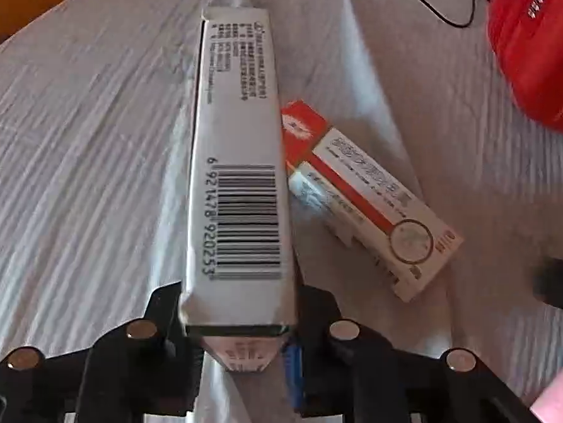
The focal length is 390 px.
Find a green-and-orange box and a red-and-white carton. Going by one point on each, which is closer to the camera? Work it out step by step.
Green-and-orange box: pixel (236, 172), depth ~ 8.9 cm
Red-and-white carton: pixel (365, 197), depth ~ 19.3 cm
Comparison: 8.9 < 19.3
Answer: green-and-orange box
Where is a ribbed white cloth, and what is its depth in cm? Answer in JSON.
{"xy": [20, 185], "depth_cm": 23.4}
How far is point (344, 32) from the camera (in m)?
0.31
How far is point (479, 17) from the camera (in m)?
0.34
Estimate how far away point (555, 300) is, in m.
0.17
